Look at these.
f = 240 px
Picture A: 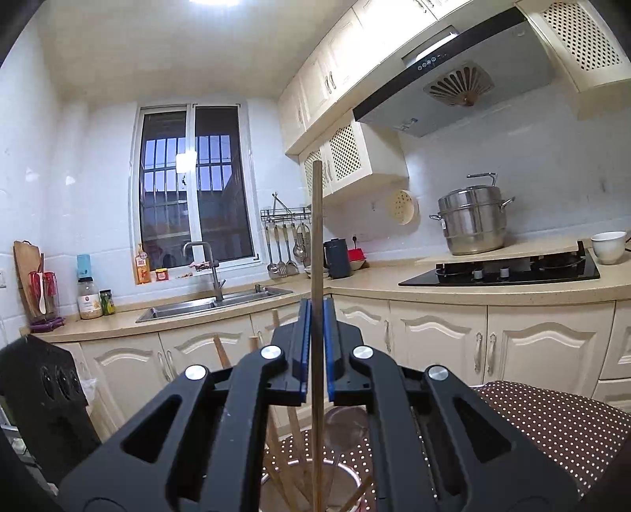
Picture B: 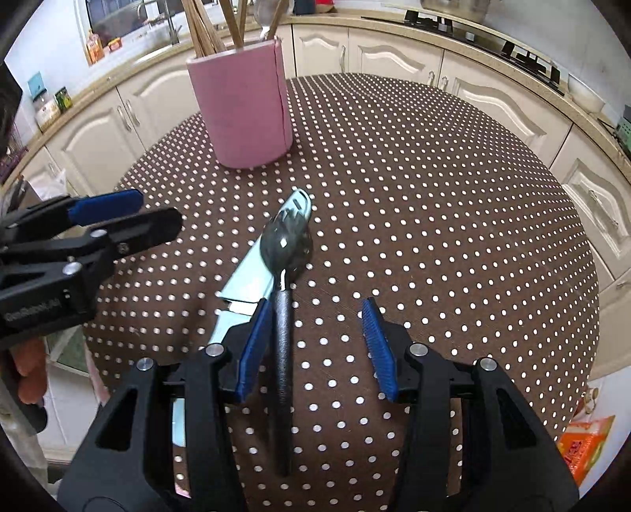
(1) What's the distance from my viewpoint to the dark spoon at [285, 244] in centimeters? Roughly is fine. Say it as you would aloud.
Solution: fifteen centimetres
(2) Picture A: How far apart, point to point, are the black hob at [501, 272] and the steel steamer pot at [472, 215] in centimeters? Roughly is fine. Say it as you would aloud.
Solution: twenty-six centimetres
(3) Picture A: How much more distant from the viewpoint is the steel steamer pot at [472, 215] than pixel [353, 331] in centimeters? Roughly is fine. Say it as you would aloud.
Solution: sixty-six centimetres
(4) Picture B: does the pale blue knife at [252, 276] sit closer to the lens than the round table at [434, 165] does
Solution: yes
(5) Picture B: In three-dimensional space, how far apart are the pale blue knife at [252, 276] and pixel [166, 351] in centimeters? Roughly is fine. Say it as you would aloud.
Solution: eight centimetres
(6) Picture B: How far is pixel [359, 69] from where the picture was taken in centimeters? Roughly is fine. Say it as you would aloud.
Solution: seventy-five centimetres
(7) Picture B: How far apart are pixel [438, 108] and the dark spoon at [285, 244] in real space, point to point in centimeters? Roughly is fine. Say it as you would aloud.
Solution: thirty centimetres
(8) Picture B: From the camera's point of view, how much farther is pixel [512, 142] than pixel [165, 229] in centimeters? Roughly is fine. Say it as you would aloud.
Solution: fourteen centimetres
